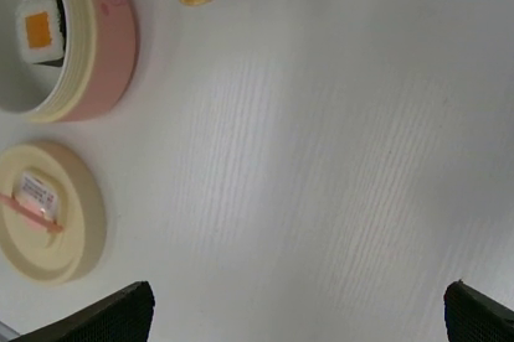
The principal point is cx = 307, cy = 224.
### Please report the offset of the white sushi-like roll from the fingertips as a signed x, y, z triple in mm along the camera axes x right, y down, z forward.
[-170, -157, 165]

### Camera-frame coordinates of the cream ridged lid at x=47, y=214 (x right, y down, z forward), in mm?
[-201, -8, 374]

